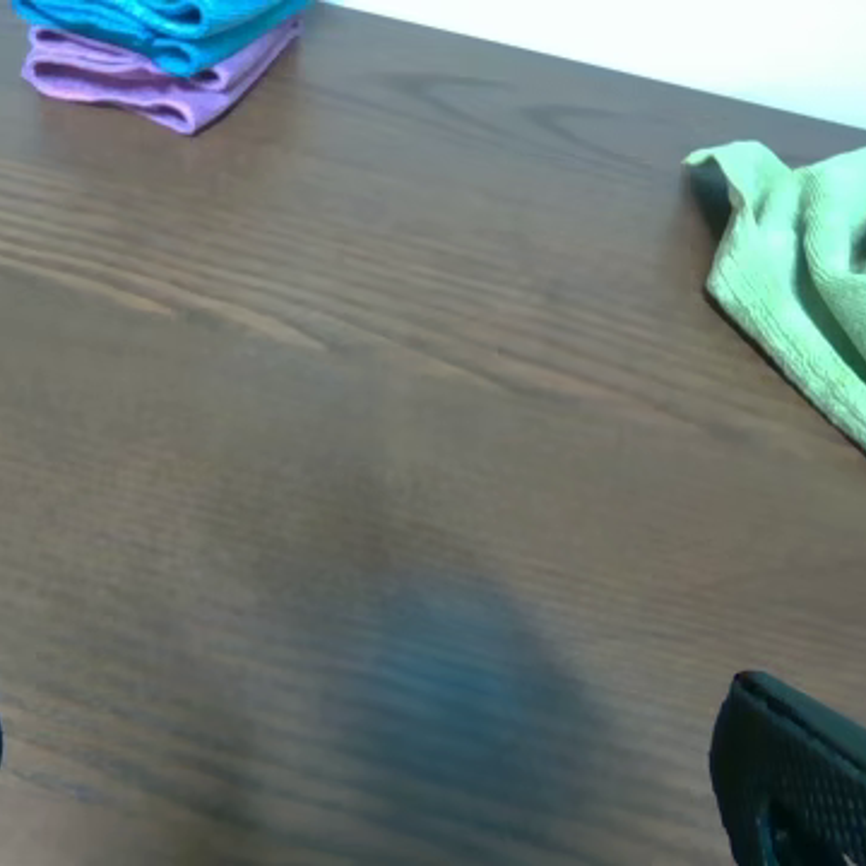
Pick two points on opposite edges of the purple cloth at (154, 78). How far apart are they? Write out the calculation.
Real size: about 12.5 cm
Edge pixels: (30, 83), (261, 75)
Apparent size = sqrt((261 - 30)^2 + (83 - 75)^2) = 231 px
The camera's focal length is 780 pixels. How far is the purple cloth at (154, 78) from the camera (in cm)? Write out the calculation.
Depth = focal length * real size / apparent size = 780 * 12.5 / 231 = 42.2 cm
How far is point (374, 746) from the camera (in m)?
0.218
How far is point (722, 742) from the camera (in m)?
0.094
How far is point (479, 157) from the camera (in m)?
0.444
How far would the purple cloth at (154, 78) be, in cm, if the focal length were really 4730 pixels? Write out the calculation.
Depth = focal length * real size / apparent size = 4730 * 12.5 / 231 = 256.0 cm
